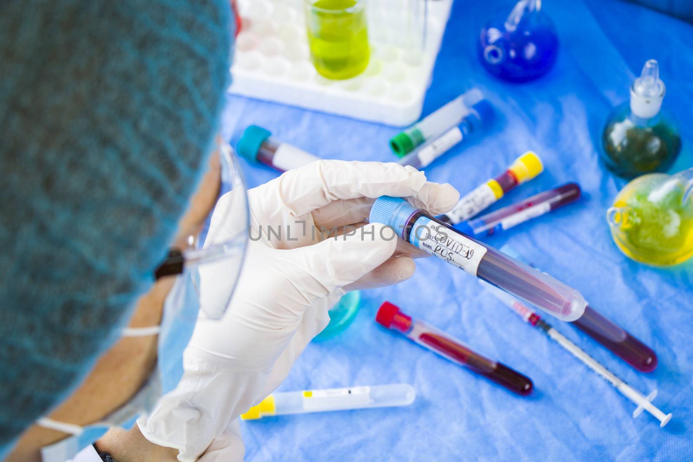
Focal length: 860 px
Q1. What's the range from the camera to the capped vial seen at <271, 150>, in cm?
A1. Roughly 50.4 centimetres from the viewpoint.

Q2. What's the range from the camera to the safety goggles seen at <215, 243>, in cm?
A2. Roughly 32.9 centimetres from the viewpoint.

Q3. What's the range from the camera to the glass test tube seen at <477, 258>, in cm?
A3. Roughly 37.5 centimetres from the viewpoint.

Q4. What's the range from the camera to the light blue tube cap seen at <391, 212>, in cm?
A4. Roughly 38.7 centimetres from the viewpoint.

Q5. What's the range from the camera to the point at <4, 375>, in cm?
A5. Roughly 26.2 centimetres from the viewpoint.

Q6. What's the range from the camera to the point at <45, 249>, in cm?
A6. Roughly 25.4 centimetres from the viewpoint.

